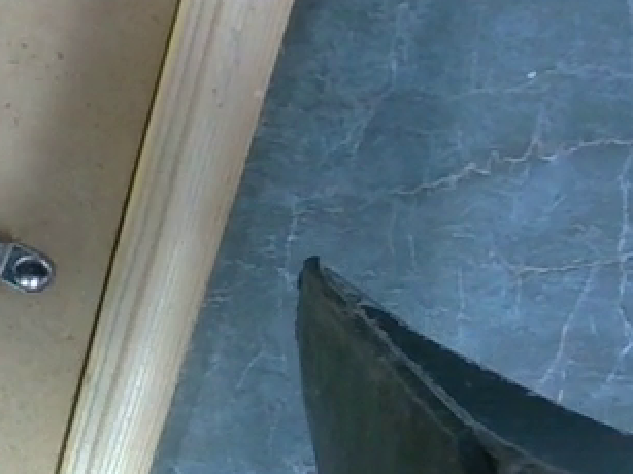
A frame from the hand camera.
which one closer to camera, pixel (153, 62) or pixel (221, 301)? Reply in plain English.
In this photo, of pixel (153, 62) and pixel (221, 301), the one closer to the camera is pixel (153, 62).
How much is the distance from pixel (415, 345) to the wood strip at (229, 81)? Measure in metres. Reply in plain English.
The segment joining pixel (415, 345) and the wood strip at (229, 81) has a length of 0.048 meters.
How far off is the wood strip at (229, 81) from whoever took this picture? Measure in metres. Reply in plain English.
The wood strip at (229, 81) appears at a camera distance of 0.133 meters.
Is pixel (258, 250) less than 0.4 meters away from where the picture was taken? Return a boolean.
True
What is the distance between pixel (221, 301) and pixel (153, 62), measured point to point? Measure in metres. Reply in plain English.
The Euclidean distance from pixel (221, 301) to pixel (153, 62) measures 0.048 meters.
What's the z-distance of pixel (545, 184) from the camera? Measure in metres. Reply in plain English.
The z-distance from the camera to pixel (545, 184) is 0.166 meters.
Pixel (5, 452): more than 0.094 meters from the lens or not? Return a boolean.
True
